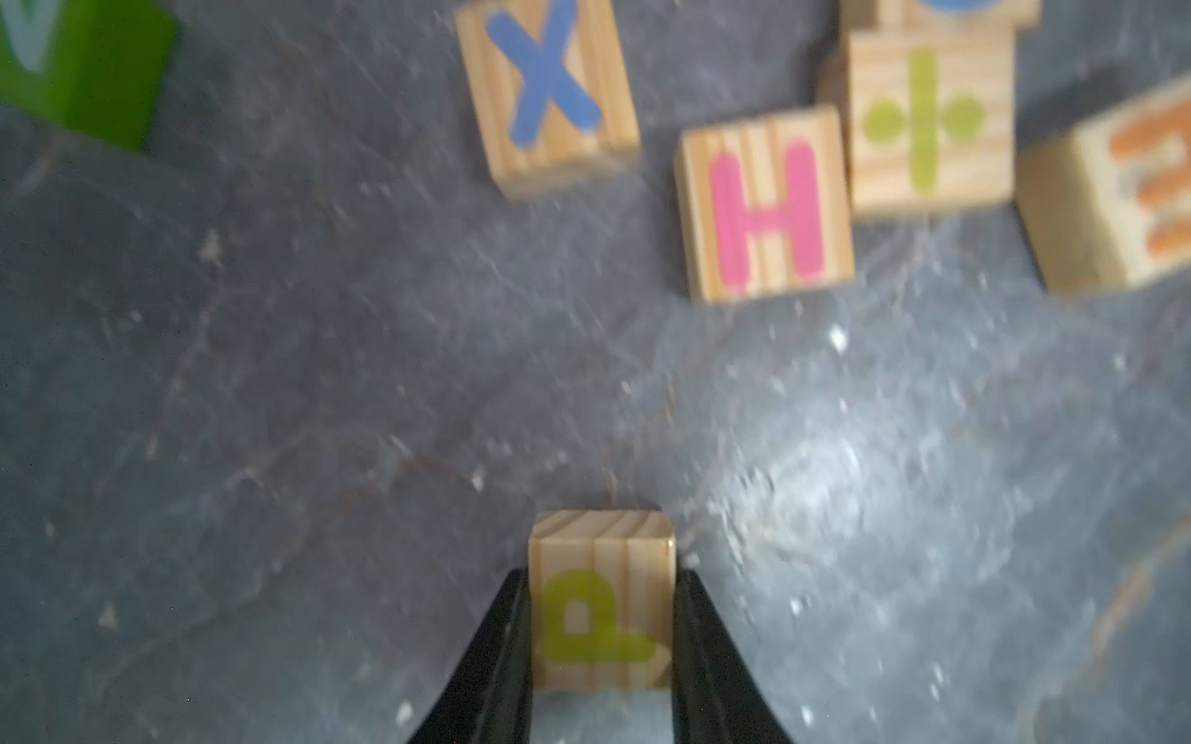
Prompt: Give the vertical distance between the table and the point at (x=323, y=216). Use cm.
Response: Roughly 0.0 centimetres

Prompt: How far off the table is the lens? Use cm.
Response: Roughly 9.4 centimetres

